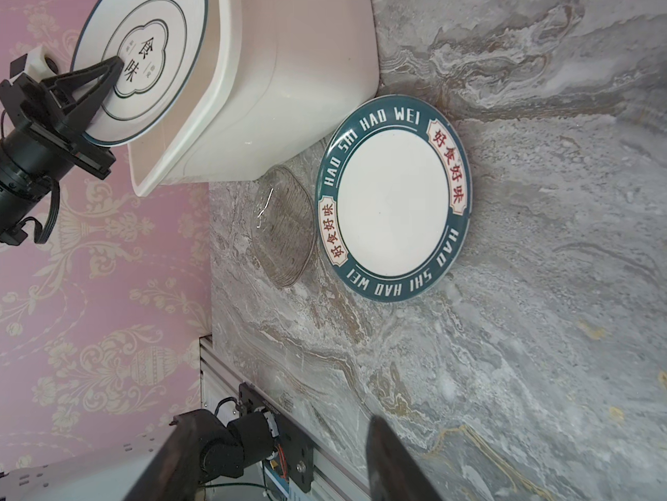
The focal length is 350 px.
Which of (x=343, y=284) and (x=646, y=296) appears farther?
(x=343, y=284)

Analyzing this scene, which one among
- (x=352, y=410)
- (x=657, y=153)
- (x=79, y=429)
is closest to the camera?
(x=657, y=153)

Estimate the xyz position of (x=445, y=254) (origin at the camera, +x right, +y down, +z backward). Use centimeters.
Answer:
(8.8, 0.2, -30.3)

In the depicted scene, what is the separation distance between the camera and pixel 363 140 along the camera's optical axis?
0.37 meters

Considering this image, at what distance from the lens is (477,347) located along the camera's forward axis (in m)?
0.31

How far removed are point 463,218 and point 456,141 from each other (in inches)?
2.21

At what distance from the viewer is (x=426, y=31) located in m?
0.31

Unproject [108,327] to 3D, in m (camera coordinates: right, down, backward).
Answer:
(-0.453, 0.145, -0.644)

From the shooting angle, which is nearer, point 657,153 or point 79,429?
point 657,153

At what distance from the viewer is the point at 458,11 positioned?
29.4cm

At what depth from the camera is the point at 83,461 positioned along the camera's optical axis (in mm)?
368

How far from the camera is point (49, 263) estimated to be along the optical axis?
56.7cm

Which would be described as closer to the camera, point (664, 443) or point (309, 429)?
point (664, 443)

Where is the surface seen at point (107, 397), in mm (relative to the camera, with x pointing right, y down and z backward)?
(-462, 280, -658)

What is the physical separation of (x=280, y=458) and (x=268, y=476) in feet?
0.27

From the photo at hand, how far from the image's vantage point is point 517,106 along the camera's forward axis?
26.9cm

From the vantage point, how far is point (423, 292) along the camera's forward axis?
31.6 cm

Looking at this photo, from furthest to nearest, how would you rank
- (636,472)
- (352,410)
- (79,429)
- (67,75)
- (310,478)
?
(79,429)
(310,478)
(352,410)
(67,75)
(636,472)

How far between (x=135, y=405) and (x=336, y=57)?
742 mm

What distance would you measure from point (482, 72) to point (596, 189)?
112mm

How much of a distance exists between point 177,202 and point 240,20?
569 mm

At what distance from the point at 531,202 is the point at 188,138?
0.881ft

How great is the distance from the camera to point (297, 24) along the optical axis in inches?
10.71
